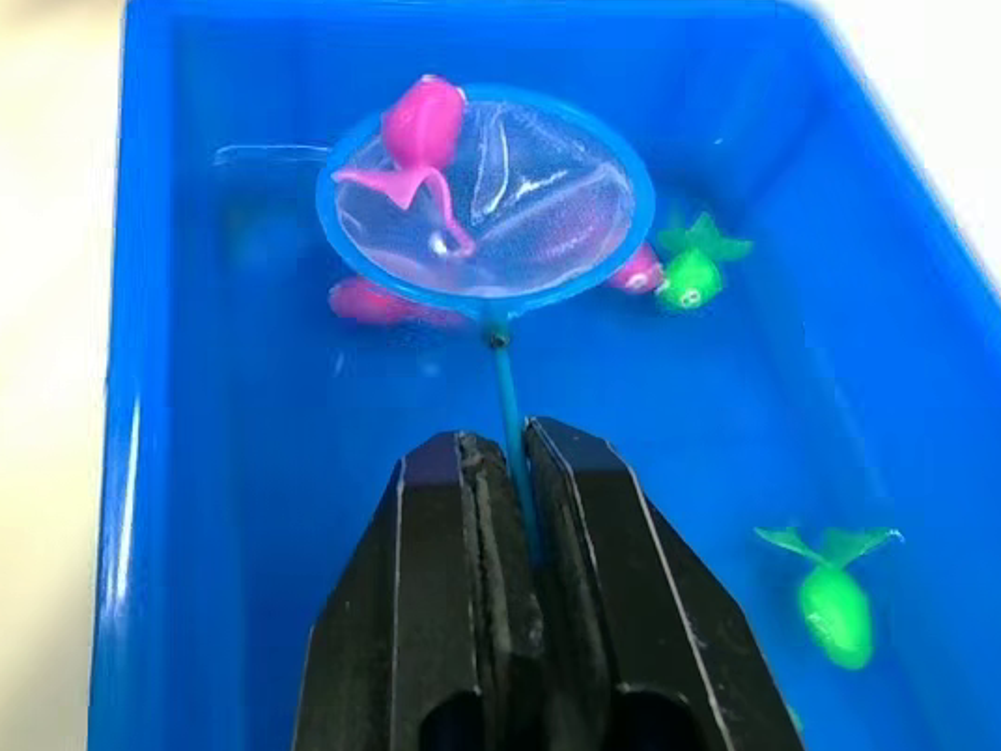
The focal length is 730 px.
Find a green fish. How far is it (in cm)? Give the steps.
Location: (833, 606)
Endpoints: (824, 651), (829, 530)
Apparent span = sqrt((829 - 824)^2 + (651 - 530)^2) = 121 px
True span ≈ 3.0 cm
Depth = focal length * true span / apparent span = 730 * 3.0 / 121 = 18.1 cm
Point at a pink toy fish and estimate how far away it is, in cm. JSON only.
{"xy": [419, 129], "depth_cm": 16.3}
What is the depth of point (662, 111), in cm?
22.6
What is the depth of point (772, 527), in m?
0.188
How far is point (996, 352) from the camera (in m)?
0.160
